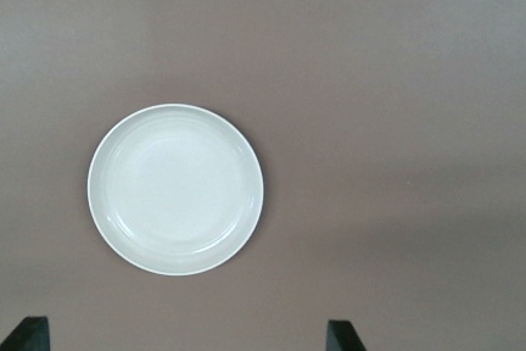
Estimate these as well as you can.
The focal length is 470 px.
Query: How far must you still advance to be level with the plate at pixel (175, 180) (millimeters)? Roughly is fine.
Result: 390
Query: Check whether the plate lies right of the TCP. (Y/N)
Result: N.
